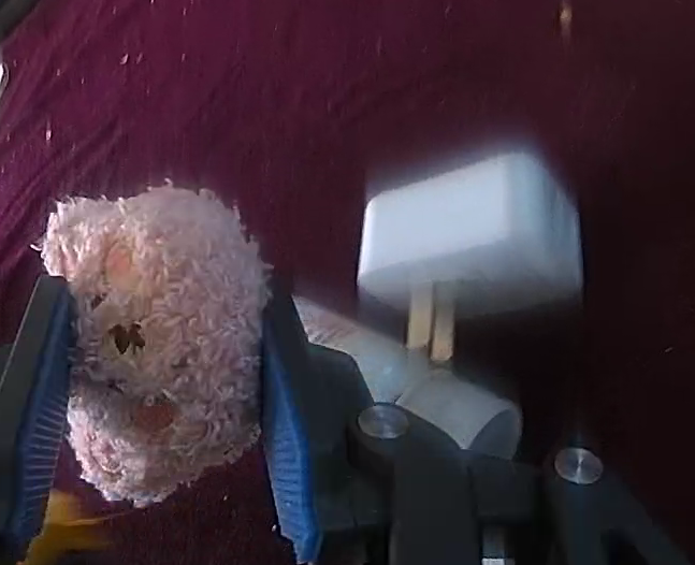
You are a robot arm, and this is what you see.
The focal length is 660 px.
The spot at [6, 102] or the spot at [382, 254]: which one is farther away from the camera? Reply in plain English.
Looks like the spot at [6, 102].
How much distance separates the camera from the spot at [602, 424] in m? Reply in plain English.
The camera is 0.141 meters from the spot at [602, 424].
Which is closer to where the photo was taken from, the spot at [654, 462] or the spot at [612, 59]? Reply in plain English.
Should be the spot at [654, 462].
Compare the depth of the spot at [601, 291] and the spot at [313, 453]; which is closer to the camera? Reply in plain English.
I'd say the spot at [313, 453].
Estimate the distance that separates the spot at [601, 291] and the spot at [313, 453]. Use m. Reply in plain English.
Around 0.097 meters, point to point.
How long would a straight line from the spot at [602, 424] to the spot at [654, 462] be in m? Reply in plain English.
Somewhere around 0.017 meters.
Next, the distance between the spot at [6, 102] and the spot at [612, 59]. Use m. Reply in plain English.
approx 0.565 meters
